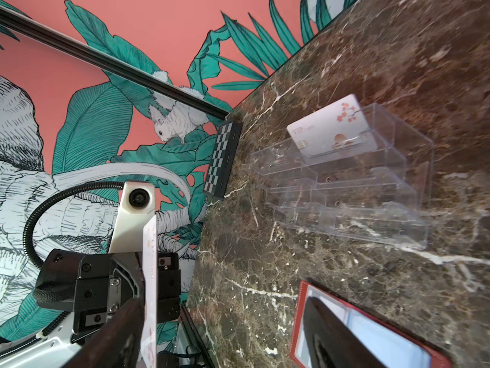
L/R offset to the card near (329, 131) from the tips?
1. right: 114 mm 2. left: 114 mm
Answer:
1
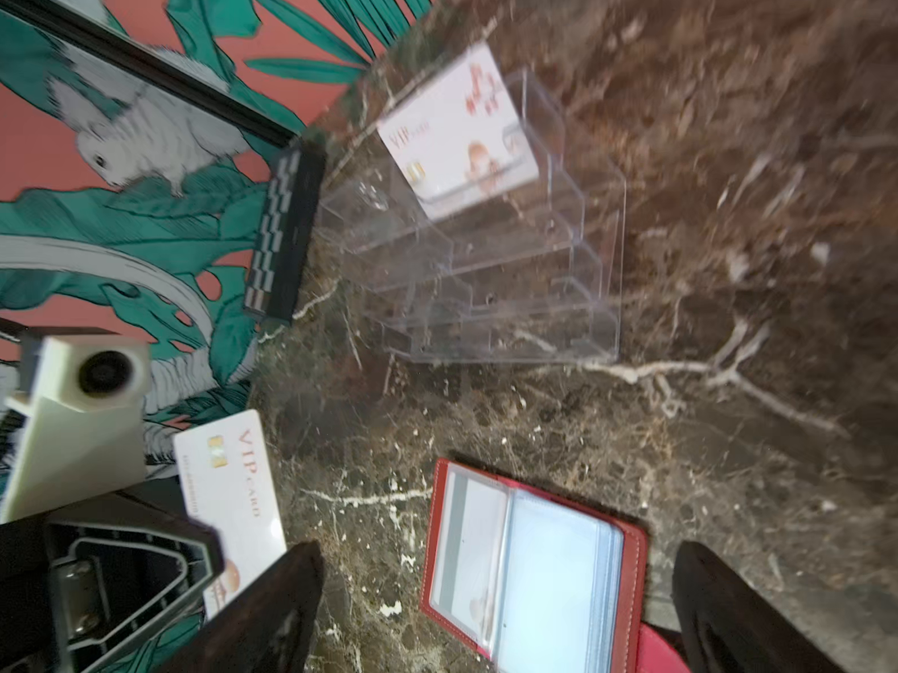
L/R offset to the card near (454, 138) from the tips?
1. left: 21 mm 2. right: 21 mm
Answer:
1
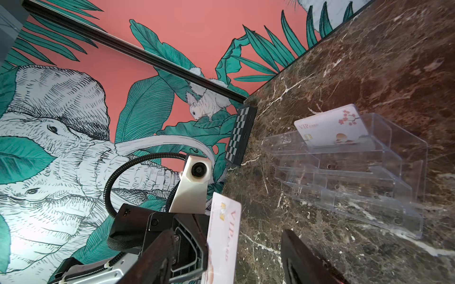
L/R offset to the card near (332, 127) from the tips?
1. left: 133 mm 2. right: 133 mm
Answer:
2
